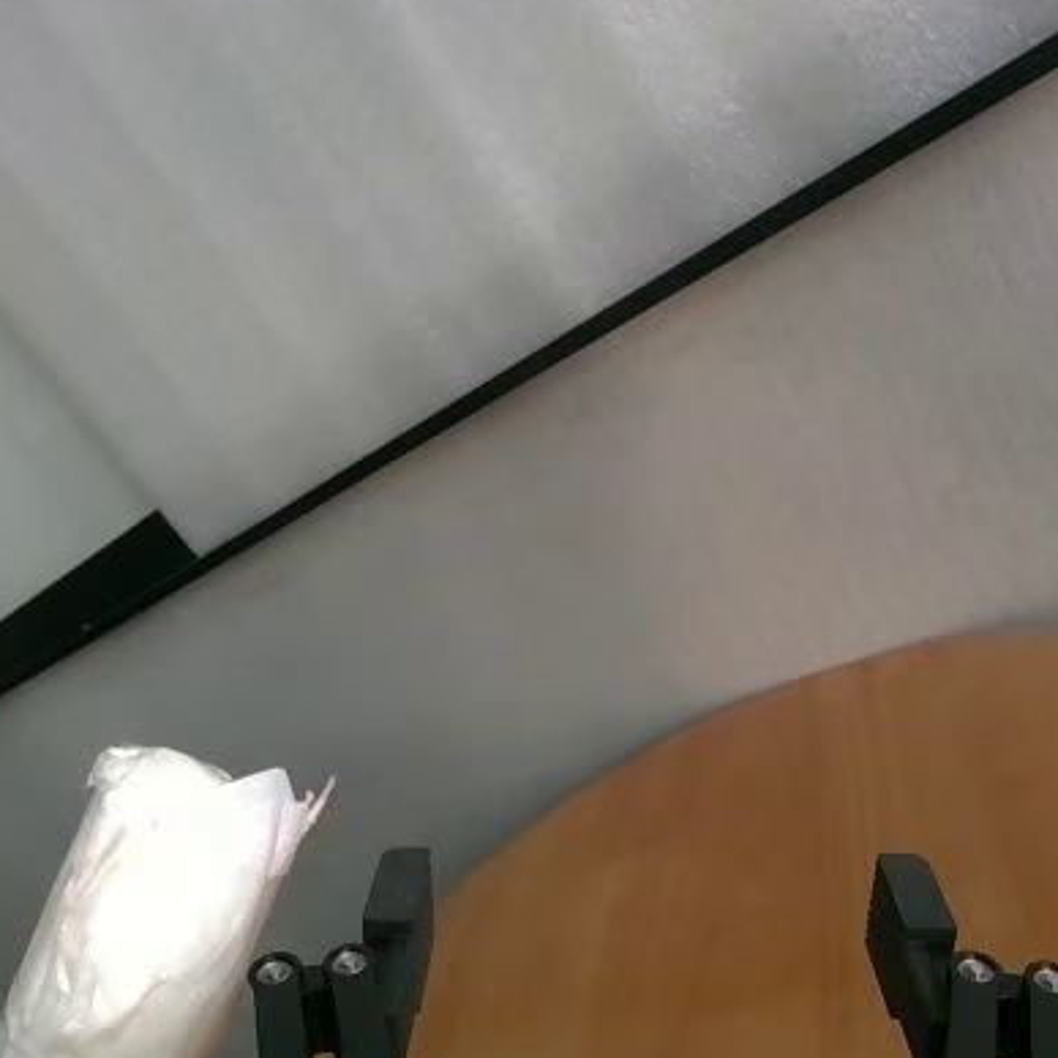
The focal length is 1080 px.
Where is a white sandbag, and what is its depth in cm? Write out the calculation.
Pixel: (134, 961)
Edge pixels: (28, 955), (216, 1035)
Span in the image = √((216 - 28)² + (1035 - 955)²) = 204 px
Real span ≈ 4.5 cm
Depth = focal length · real span / span in the image = 1080 · 4.5 / 204 = 23.8 cm
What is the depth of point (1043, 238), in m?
0.464
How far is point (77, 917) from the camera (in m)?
0.229
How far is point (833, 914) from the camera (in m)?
0.458
